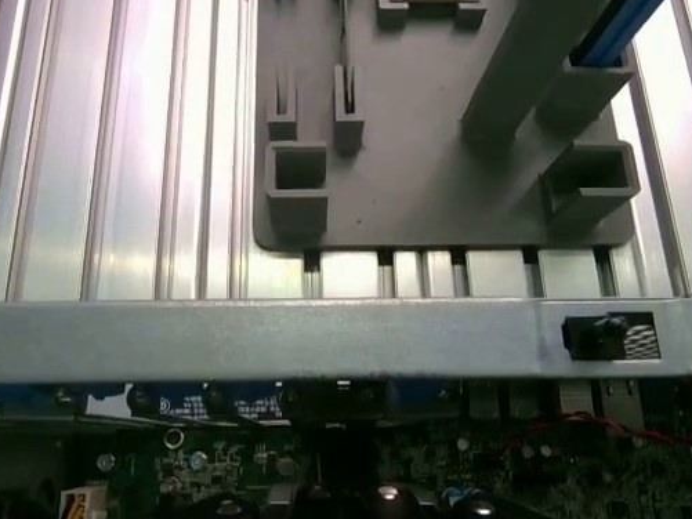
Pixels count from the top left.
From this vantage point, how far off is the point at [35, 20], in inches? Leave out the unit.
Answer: 13.1
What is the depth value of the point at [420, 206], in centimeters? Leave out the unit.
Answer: 30.2
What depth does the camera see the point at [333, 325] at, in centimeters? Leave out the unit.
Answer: 10.9
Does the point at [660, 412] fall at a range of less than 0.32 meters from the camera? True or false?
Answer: true
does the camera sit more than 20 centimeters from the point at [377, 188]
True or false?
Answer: true
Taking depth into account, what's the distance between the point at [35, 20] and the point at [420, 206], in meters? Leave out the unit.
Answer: 0.267
